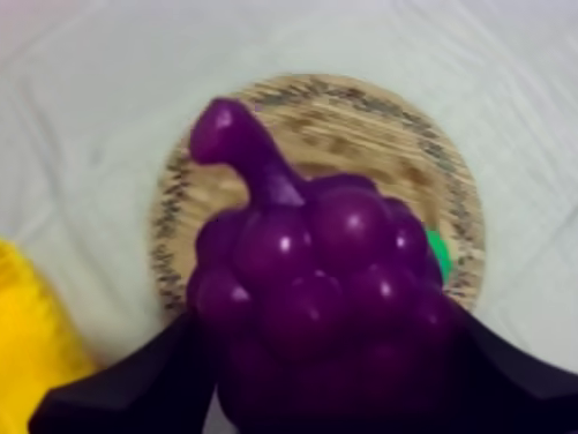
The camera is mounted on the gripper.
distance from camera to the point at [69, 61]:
18 in.
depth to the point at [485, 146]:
18 in.
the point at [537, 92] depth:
19 in.
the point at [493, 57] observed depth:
19 in.
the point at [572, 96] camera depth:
19 in.
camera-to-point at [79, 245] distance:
16 in.
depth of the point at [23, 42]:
18 in.
